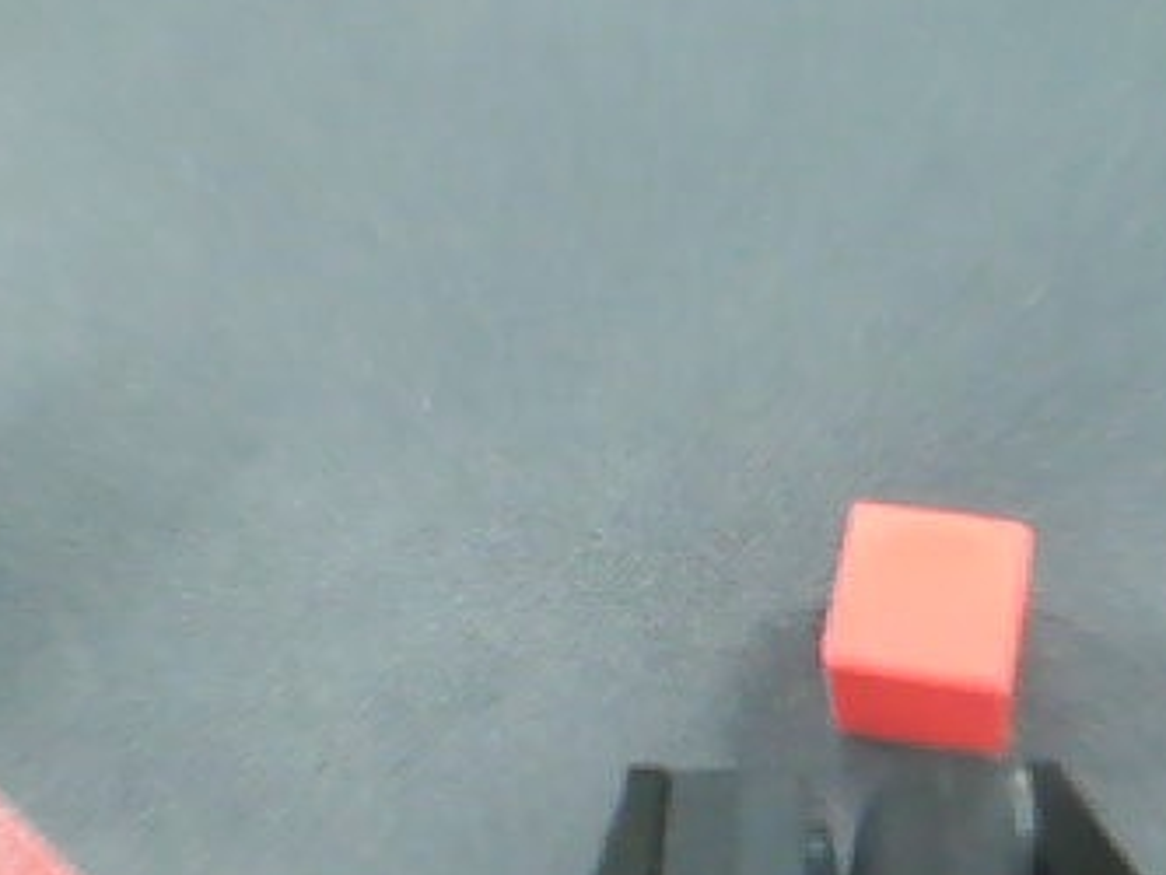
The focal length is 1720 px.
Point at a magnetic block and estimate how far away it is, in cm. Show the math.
Location: (933, 586)
Edges: (912, 741), (938, 512)
Span in the image = √((938 - 912)² + (741 - 512)²) = 230 px
Physical span ≈ 4.5 cm
Distance = focal length × physical span / span in the image = 1720 × 4.5 / 230 = 33.7 cm
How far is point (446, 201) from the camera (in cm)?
43.0
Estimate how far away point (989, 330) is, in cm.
39.5
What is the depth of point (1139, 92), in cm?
43.6
